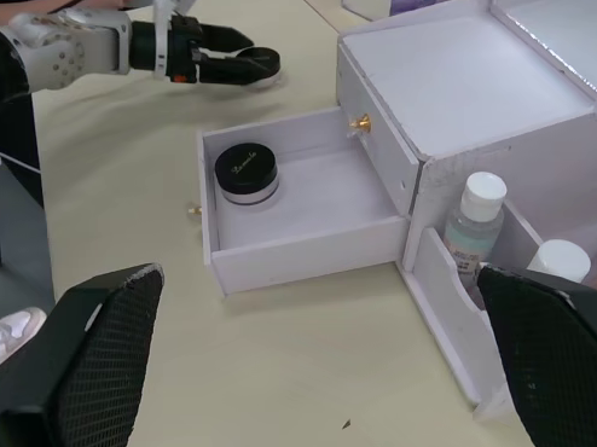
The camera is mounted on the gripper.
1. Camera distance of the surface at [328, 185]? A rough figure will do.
42 centimeters
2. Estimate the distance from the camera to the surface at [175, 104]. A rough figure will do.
52 centimeters
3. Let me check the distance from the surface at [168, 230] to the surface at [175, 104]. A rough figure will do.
18 centimeters
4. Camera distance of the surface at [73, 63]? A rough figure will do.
42 centimeters
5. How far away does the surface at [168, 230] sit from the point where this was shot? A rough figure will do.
40 centimeters
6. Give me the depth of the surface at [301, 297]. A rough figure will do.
35 centimeters
